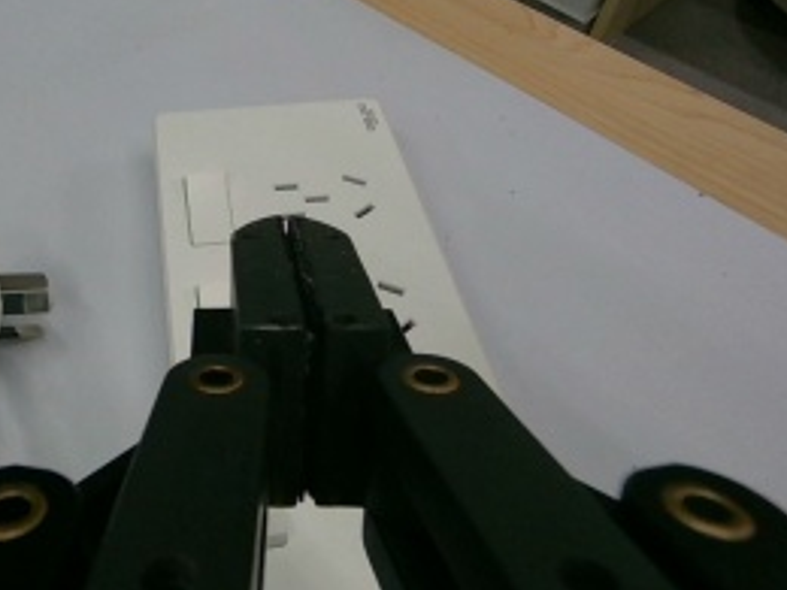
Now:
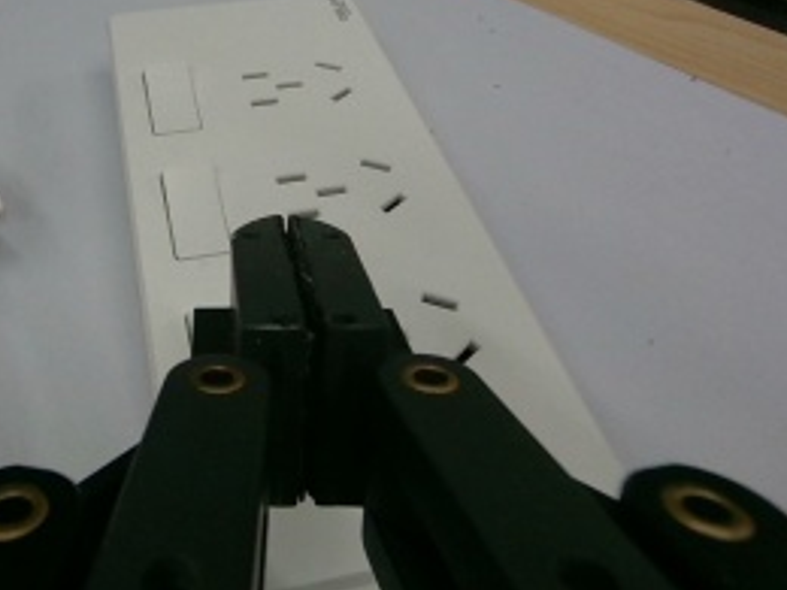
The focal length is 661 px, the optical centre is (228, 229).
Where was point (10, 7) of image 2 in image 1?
[62, 85]
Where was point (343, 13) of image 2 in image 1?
[371, 122]
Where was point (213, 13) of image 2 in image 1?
[250, 117]
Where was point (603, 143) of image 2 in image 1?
[608, 258]
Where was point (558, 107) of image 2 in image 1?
[568, 217]
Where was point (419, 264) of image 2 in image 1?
hidden
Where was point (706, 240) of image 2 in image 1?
[697, 365]
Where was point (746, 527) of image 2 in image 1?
on the gripper
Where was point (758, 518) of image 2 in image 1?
on the gripper
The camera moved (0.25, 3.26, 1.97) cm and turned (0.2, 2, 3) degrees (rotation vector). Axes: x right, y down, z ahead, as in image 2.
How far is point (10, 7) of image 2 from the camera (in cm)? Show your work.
Same point in image 1: (62, 85)
Lens distortion: small
Corrected for the turn = (62, 85) rotated by (-0.2, -2, -3) degrees = (30, 96)
Shift in y = 96 - 7 = 89 px
Pixels from centre = 96 - 229 = -133 px
Depth = (focal length · move down - pixels from centre · move ahead) / shift = (661 · 3.26 - (-133) · 1.97) / 89 = (2154.86 - (-262.01)) / 89 = 2416.87 / 89 = 27.2 cm
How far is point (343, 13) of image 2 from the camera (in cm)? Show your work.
Same point in image 1: (371, 122)
Lens distortion: small
Corrected for the turn = (371, 122) rotated by (-0.2, -2, -3) degrees = (341, 118)
Shift in y = 118 - 13 = 105 px
Pixels from centre = 118 - 229 = -111 px
Depth = (focal length · move down - pixels from centre · move ahead) / shift = (661 · 3.26 - (-111) · 1.97) / 105 = (2154.86 - (-218.67)) / 105 = 2373.53 / 105 = 22.6 cm
